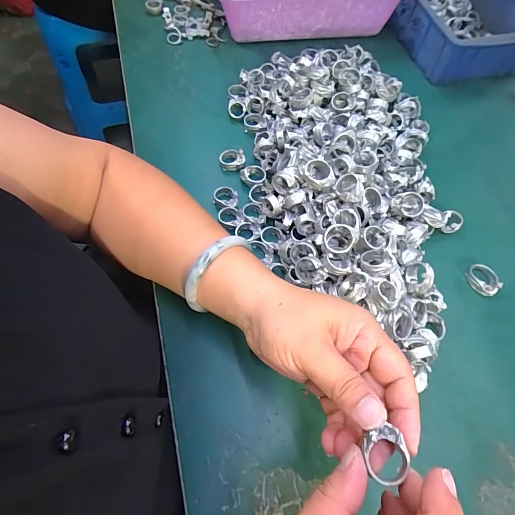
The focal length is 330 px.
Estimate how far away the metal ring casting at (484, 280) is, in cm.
34.1
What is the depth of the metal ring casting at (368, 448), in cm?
17.1
